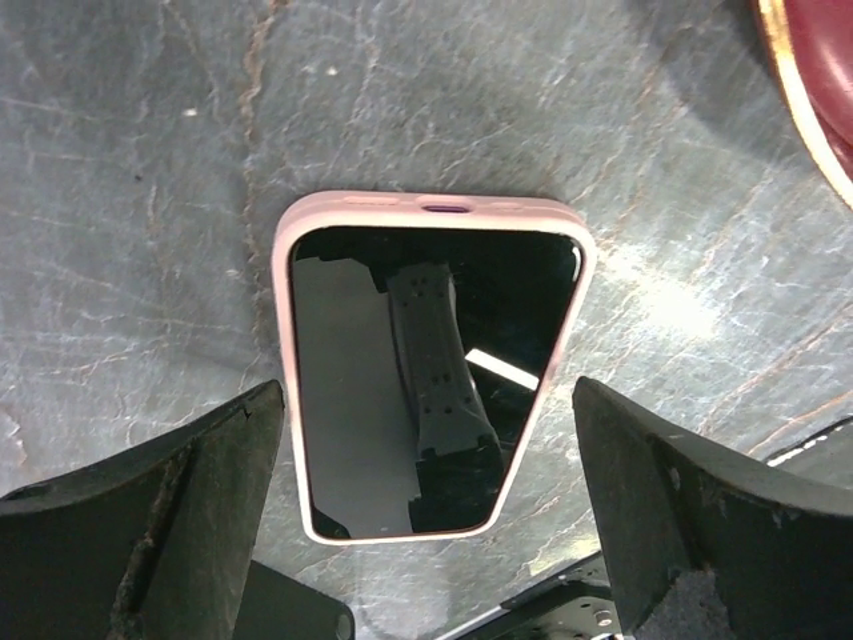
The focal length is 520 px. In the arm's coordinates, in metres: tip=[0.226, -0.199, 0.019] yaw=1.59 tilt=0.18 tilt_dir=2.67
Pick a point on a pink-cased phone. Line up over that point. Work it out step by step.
Pink-cased phone: at (324, 210)
Spot straight below the gripper: (428, 384)
Gap right in the picture ≈ -0.021 m
Gap up in the picture ≈ 0.057 m
Picture right, in the arm's axes = (cos(yaw), sin(yaw)) = (cos(1.59), sin(1.59)) = (-0.019, 1.000)
Picture up, in the arm's axes = (-sin(yaw), cos(yaw)) = (-1.000, -0.019)
Move = gap right × picture right + gap up × picture up = -0.021 × (-0.019, 1.000) + 0.057 × (-1.000, -0.019) = (-0.057, -0.022) m
Target = tip + move = (0.226, -0.199) + (-0.057, -0.022) = (0.169, -0.221) m
Distance to move = √((-0.057)² + (-0.022)²) = 0.061 m
Already lined up (within 0.02 m)? 0.061 ≥ 0.02, so no
